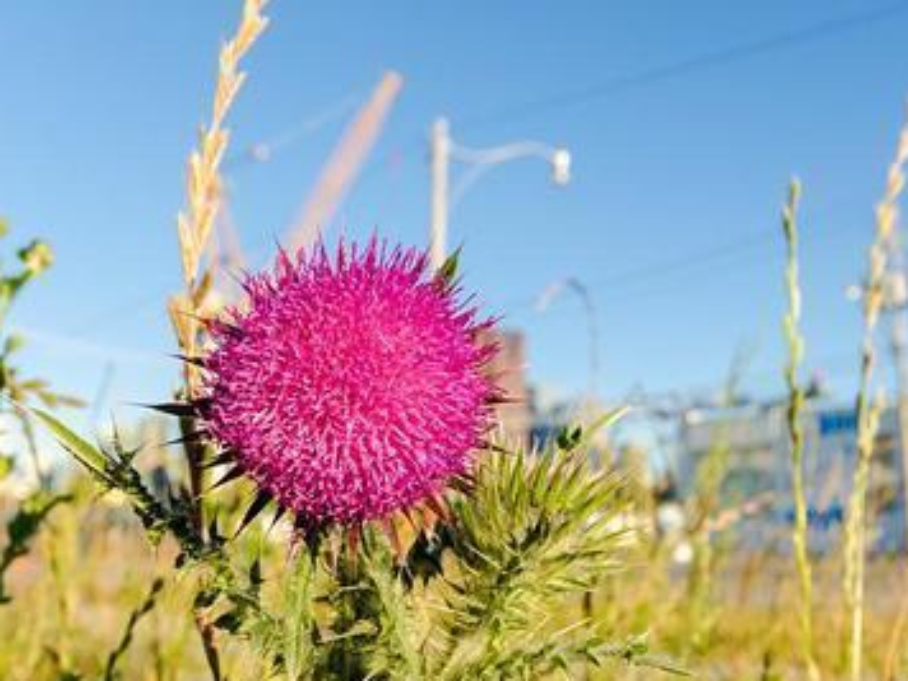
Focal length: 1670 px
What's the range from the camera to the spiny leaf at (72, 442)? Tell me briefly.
The depth is 29.9 centimetres.

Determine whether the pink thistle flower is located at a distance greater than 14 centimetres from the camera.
Yes.

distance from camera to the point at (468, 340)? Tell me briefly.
Looks like 30.9 centimetres.

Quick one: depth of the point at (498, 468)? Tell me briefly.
Looks like 30.5 centimetres.

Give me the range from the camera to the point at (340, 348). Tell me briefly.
29.8 centimetres.

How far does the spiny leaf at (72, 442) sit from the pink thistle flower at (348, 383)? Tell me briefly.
That's roughly 5.1 centimetres.

